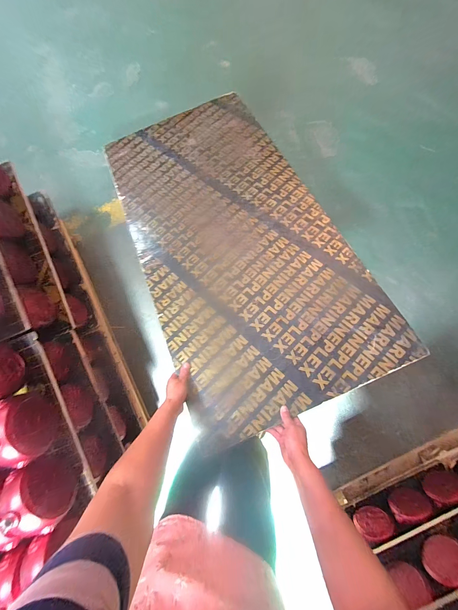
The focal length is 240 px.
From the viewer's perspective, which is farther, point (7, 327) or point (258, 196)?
point (258, 196)

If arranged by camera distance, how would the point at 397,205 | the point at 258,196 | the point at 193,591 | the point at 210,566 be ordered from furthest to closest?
1. the point at 397,205
2. the point at 258,196
3. the point at 210,566
4. the point at 193,591

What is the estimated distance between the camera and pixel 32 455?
0.49m

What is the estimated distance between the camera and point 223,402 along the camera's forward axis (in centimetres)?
60.1

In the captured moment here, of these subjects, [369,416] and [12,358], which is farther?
[369,416]

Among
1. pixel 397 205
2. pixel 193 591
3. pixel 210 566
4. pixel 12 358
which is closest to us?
pixel 193 591

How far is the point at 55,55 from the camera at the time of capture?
109.0 centimetres

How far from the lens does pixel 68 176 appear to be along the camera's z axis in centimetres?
109.8

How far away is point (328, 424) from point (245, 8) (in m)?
1.94

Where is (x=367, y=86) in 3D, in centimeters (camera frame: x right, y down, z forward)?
(64.3, -101.7, 111.1)

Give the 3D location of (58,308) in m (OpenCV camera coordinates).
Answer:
(-0.537, 0.011, 0.753)

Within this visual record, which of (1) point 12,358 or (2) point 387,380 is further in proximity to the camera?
(2) point 387,380

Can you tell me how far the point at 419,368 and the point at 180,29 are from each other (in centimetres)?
199.9

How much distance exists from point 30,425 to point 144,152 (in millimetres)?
959

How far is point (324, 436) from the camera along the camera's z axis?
1077 millimetres

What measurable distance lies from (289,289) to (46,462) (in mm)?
703

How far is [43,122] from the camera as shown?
1.10 meters

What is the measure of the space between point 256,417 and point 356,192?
1.14 m

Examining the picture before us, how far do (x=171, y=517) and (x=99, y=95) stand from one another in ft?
5.37

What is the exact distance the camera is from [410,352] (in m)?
0.59

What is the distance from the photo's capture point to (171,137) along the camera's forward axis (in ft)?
3.08

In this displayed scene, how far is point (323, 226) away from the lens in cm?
72.9

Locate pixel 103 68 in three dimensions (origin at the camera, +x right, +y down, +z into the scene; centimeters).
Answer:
(-58.6, -110.3, 111.2)
